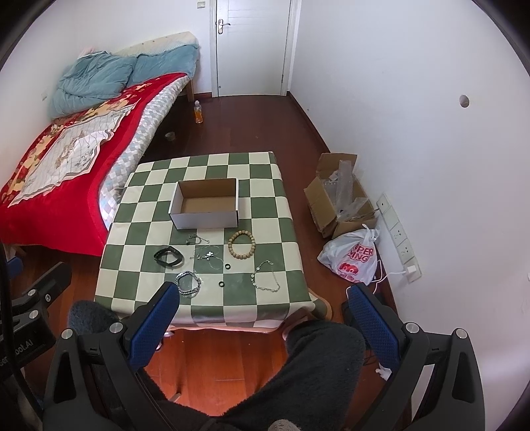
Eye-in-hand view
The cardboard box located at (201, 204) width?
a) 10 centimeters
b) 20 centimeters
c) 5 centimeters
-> b)
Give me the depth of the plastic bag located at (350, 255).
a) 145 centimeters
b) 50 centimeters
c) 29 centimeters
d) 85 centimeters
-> d)
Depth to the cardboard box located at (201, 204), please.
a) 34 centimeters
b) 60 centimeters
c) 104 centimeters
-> b)
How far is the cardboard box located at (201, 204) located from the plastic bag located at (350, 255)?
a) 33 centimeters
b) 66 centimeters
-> b)
